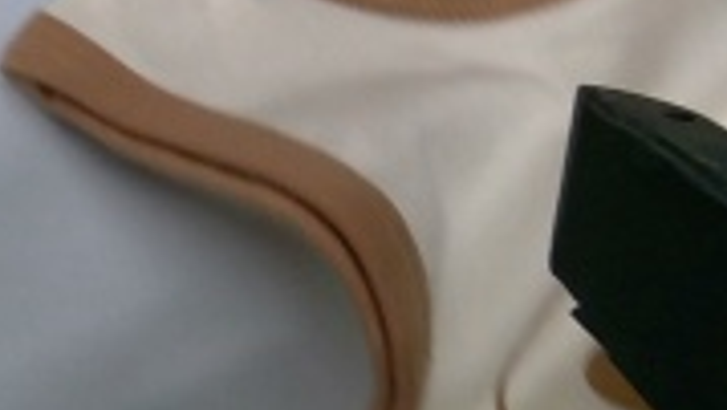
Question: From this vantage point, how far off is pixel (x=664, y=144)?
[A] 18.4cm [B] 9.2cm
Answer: B

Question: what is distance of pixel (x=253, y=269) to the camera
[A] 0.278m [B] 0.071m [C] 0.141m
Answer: C

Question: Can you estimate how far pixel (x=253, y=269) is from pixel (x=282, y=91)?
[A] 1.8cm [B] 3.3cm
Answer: B

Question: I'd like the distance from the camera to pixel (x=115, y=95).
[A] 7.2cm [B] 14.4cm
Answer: B

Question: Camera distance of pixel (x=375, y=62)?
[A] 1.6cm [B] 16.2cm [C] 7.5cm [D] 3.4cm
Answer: B

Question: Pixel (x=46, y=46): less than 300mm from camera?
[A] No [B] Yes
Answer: B

